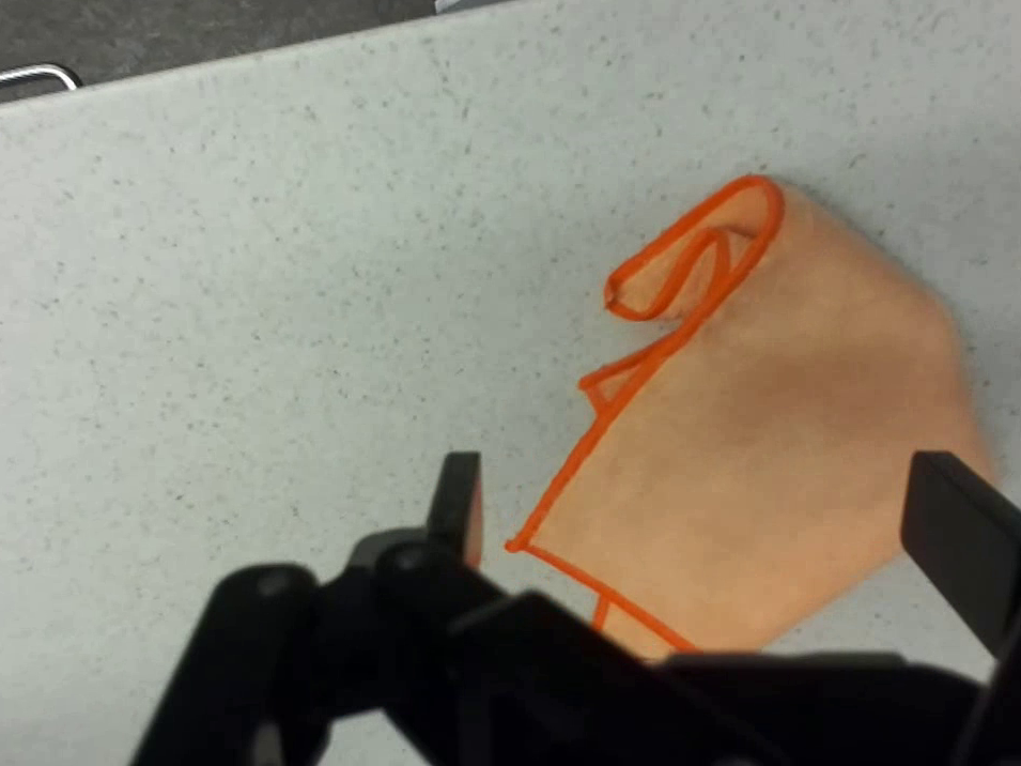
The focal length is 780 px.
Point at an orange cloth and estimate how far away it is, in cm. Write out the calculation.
Location: (720, 507)
Edge pixels: (566, 573), (912, 279)
Size in pixels = √((912 - 566)² + (573 - 279)²) = 454 px
Actual size ≈ 18.5 cm
Depth = focal length × actual size / size in pixels = 780 × 18.5 / 454 = 31.8 cm
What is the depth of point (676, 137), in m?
0.28
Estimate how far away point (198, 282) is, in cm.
30.0
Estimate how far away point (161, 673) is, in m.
0.38
